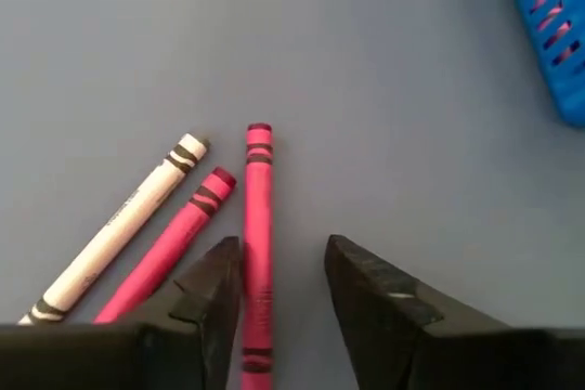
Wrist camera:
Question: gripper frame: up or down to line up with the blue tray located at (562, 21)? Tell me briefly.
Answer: Go up.

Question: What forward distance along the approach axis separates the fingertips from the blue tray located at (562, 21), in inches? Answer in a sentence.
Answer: The forward distance from the fingertips along the gripper's axis to the blue tray located at (562, 21) is 1.0 inches.

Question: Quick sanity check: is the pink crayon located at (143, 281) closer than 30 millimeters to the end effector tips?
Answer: no

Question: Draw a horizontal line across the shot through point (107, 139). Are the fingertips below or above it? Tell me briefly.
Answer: The fingertips appear below point (107, 139) in the shot.

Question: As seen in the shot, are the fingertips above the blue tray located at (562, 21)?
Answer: No.

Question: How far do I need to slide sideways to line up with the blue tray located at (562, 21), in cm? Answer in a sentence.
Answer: Compared with the fingertips, the blue tray located at (562, 21) sits off to the side by 8.7 centimeters to the right.

